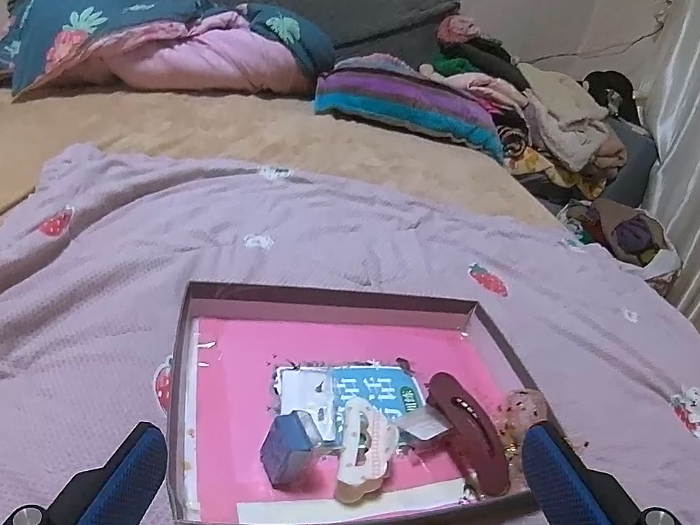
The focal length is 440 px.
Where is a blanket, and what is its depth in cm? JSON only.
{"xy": [58, 353], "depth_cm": 30.6}
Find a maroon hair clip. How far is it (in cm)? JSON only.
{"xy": [467, 432], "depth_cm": 31.2}
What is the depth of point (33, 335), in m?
0.308
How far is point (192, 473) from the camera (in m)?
0.266
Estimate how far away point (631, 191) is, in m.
1.678
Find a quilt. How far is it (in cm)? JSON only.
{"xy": [172, 47], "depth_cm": 100.5}
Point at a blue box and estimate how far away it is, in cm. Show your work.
Location: (289, 449)
Endpoints: (269, 430), (308, 469)
Size in pixels = sqrt((308 - 269)^2 + (469 - 430)^2) = 55 px
Real size ≈ 3.5 cm
Depth = focal length * real size / size in pixels = 440 * 3.5 / 55 = 28.0 cm
